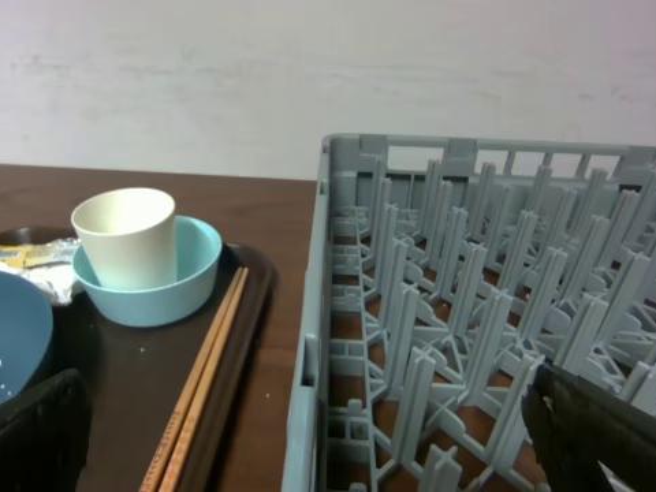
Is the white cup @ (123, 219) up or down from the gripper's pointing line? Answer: down
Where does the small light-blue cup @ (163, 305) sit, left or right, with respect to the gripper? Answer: left
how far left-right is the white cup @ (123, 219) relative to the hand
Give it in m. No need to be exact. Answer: left 0.15 meters
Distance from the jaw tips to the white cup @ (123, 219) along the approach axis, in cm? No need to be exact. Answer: 26 centimeters
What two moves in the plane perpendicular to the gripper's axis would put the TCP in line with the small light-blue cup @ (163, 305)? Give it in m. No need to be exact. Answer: left 0.11 meters / down 0.11 meters
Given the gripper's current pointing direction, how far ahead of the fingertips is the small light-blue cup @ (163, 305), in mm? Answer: 215 millimeters
